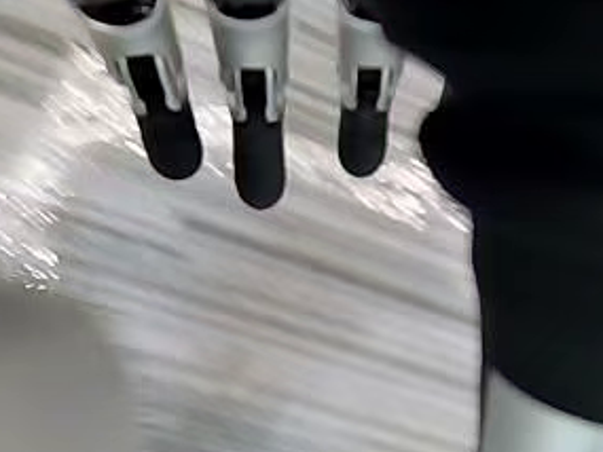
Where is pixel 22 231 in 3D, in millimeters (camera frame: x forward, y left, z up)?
(497, 210, -5)

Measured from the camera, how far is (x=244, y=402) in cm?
52.8

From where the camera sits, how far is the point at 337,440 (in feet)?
1.789

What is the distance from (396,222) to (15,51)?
0.347 metres

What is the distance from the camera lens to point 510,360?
0.068 metres

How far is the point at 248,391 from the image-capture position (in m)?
0.530

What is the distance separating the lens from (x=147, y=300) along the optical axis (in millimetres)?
518

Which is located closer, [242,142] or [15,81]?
[242,142]

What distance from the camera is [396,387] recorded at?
57.1cm

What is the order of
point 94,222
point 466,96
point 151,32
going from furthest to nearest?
point 94,222 > point 151,32 > point 466,96

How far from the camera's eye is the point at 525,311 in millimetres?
64

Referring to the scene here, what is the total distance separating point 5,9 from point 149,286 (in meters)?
0.239

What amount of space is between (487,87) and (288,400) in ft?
1.674

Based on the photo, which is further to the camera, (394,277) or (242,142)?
(394,277)

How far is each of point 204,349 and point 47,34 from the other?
27.8 centimetres

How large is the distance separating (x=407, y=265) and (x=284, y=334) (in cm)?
13.8

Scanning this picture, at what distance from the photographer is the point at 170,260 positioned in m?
0.531

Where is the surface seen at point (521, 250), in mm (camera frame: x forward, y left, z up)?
(60, -21, -2)

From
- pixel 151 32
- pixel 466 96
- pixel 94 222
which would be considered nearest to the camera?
pixel 466 96

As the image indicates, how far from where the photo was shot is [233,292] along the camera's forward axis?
0.543 metres

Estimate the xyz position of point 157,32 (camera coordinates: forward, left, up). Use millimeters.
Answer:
(158, 33, 45)
